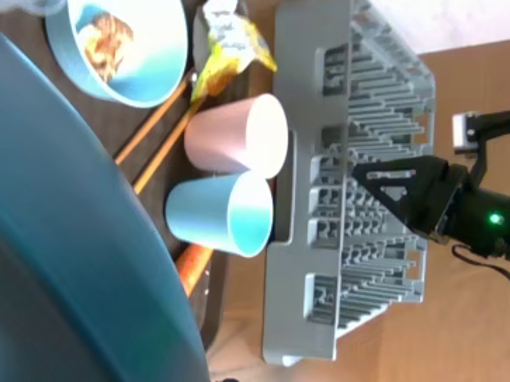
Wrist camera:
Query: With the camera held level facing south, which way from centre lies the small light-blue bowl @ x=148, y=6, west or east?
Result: east
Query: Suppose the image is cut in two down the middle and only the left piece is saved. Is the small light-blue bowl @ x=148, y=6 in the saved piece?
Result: yes
